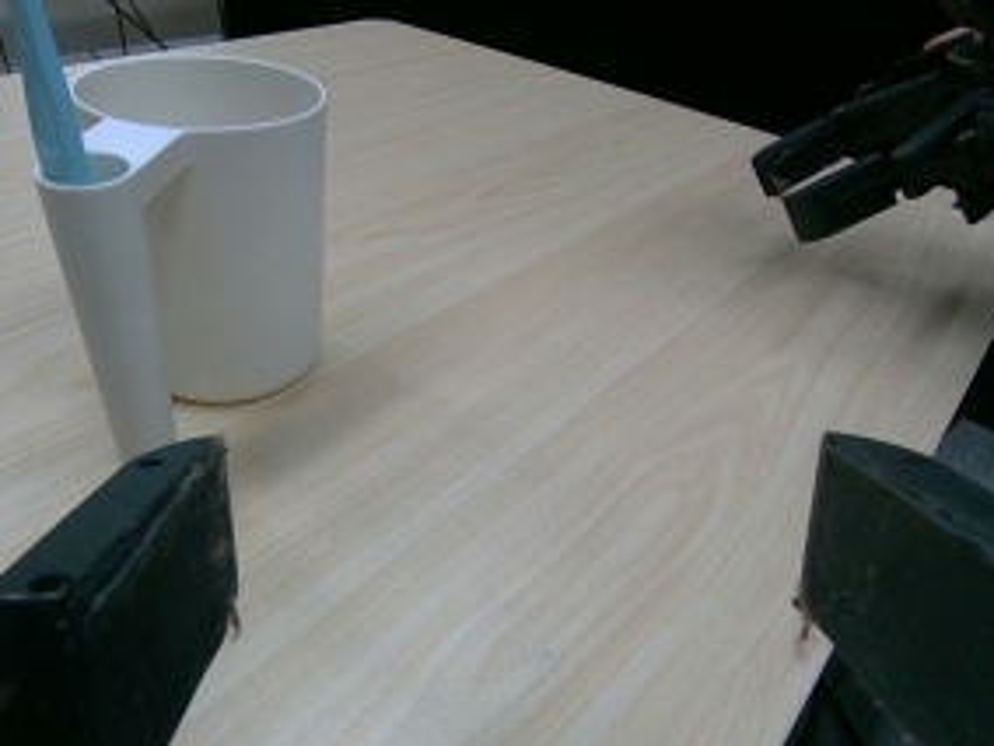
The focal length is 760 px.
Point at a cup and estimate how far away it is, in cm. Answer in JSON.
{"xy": [187, 236], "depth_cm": 21.9}
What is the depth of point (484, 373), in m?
0.294
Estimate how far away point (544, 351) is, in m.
0.309
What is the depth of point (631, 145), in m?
0.517
